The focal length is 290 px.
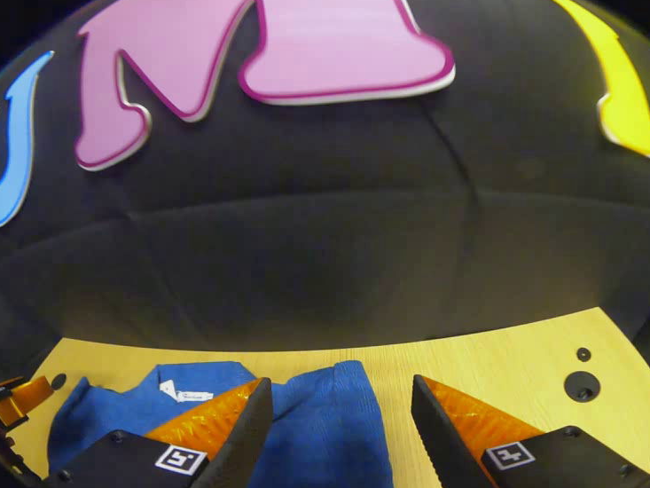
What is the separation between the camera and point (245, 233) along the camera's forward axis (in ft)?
0.859

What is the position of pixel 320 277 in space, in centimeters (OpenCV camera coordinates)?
(-0.5, 3.9, 28.9)

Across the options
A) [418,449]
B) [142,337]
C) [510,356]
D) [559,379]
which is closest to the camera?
[418,449]

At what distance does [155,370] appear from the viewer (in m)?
0.334

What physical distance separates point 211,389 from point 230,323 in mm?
103

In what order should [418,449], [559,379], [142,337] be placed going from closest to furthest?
[418,449], [559,379], [142,337]

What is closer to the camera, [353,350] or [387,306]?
[387,306]

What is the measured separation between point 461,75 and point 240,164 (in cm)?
20.0

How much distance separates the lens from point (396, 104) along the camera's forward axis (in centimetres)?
18.9

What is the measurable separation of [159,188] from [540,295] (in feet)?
1.552

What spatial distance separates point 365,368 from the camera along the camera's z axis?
1.046 feet

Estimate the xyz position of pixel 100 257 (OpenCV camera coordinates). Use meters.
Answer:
(-0.293, 0.008, 0.284)

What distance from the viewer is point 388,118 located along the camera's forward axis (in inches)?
7.76

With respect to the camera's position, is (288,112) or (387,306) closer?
(288,112)

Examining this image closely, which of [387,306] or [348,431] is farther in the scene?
[387,306]

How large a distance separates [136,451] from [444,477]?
0.374 ft

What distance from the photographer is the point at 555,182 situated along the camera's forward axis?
0.690 feet

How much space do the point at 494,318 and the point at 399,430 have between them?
0.697 feet

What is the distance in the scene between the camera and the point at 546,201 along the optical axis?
223mm

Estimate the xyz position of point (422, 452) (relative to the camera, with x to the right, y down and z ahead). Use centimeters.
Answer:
(9.3, 22.5, 19.0)

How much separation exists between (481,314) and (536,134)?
0.849 ft

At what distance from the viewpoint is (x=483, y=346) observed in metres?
0.312

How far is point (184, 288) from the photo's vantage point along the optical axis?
30.6cm
